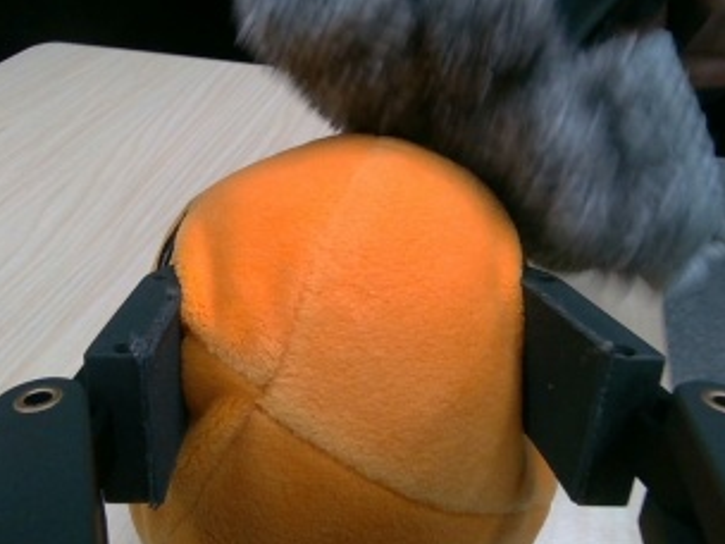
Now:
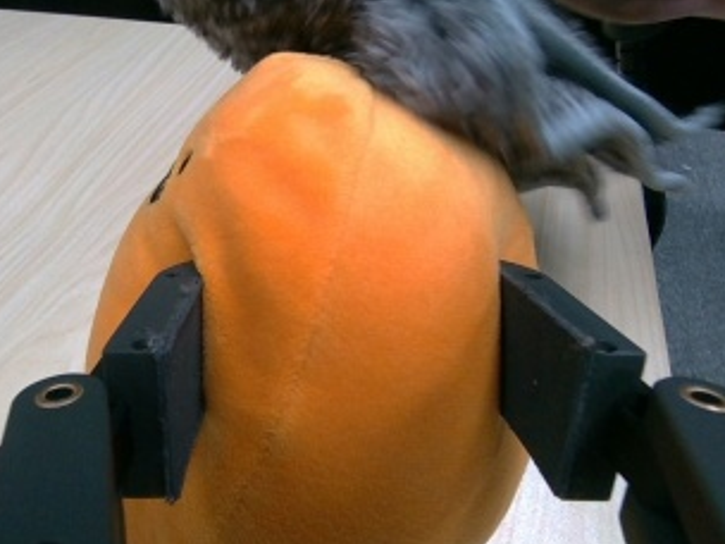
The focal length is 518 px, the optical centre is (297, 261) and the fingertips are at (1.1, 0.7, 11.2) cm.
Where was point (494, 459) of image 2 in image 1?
[520, 482]
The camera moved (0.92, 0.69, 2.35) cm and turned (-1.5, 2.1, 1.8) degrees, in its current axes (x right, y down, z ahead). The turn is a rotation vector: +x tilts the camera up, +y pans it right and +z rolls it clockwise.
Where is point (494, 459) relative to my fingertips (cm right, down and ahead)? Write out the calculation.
Match in image 1: (520, 482)
Lens distortion: small, but the parallax is too slight for a reliable depth
Depth by eye ≈ 9.2 cm
Right of the camera = (x − centre x) × depth ÷ focal length = (494 − 297) × 9.2 ÷ 518 = 3.5 cm
Down from the camera = (y − centre y) × depth ÷ focal length = (459 − 261) × 9.2 ÷ 518 = 3.5 cm
Offset = (right, down, depth) − fingertips = (3.5, 3.5, 9.2) − (1.1, 0.7, 11.2) = (2.4, 2.8, -2.0) cm
Would the fingertips close on that exact spot? no
